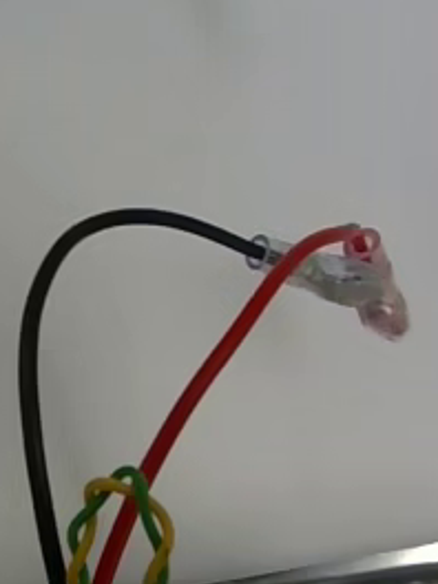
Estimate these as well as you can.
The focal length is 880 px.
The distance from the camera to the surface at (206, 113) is 18.3 cm.
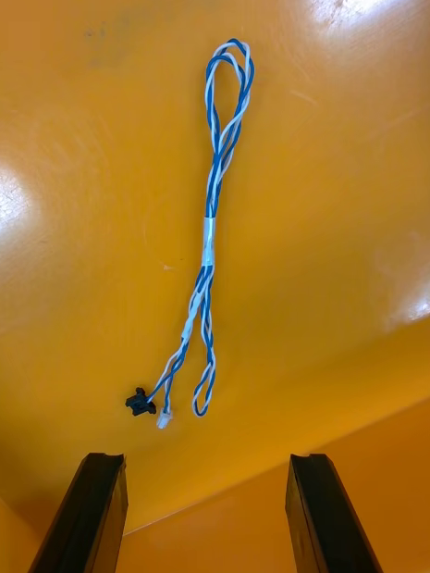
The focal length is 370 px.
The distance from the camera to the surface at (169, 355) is 16.4 cm.
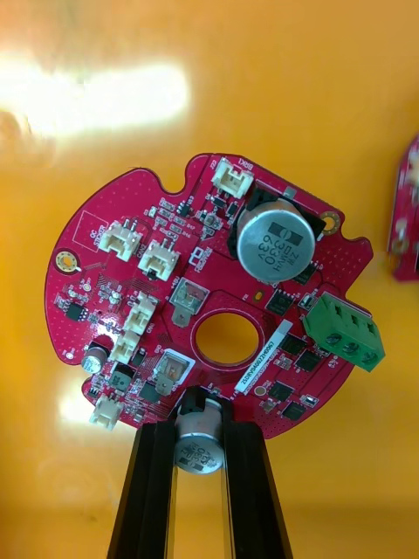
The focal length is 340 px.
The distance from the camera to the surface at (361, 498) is 15.8 cm.
